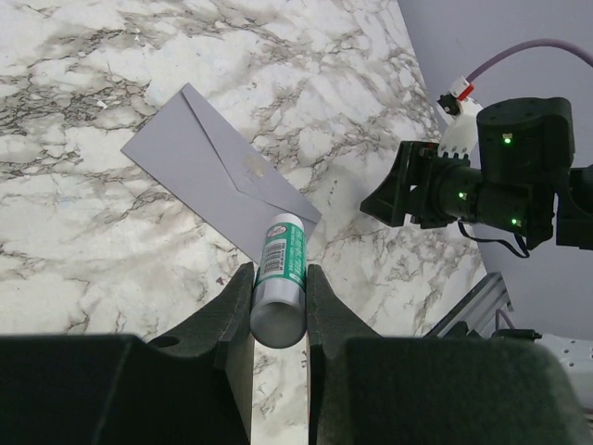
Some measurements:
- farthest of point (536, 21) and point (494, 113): point (536, 21)
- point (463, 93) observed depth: 39.9 cm
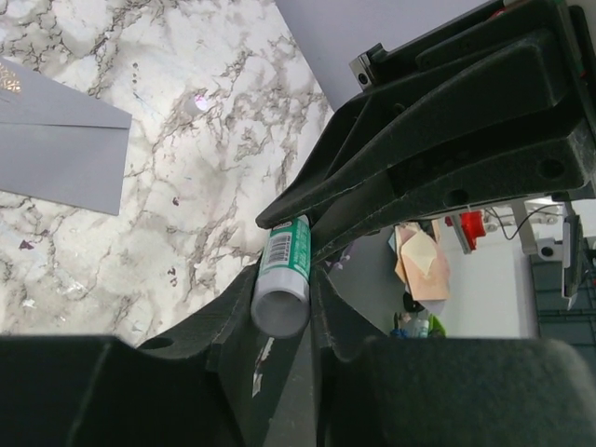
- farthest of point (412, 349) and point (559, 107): point (559, 107)
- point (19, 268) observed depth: 28.5 cm
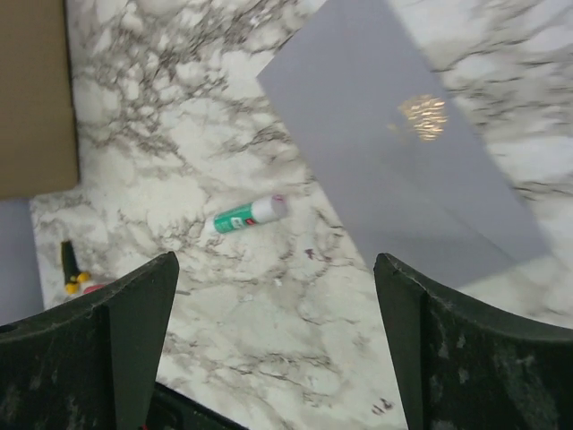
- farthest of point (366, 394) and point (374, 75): point (366, 394)
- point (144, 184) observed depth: 39.8 cm
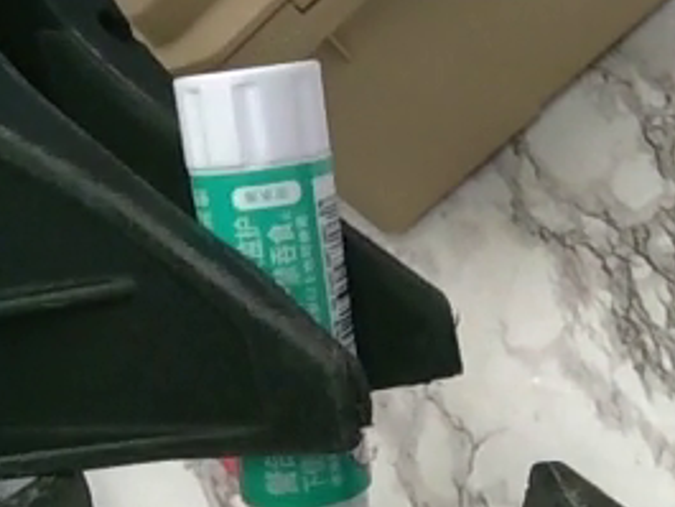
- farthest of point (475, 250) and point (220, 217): point (475, 250)
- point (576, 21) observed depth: 50.3 cm
